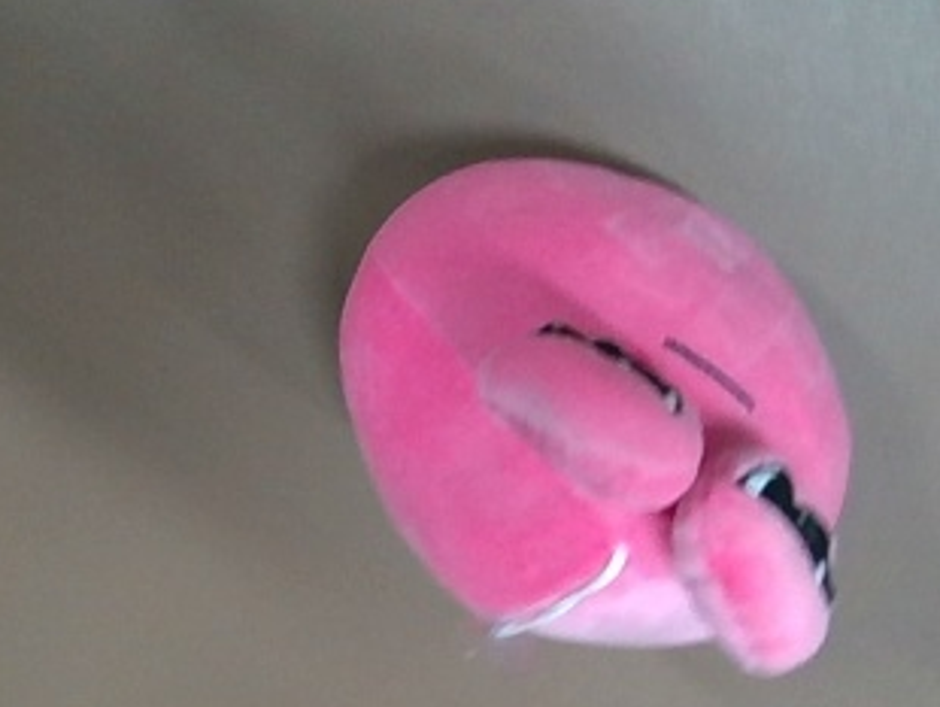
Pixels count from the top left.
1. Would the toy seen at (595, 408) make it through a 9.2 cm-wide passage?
no
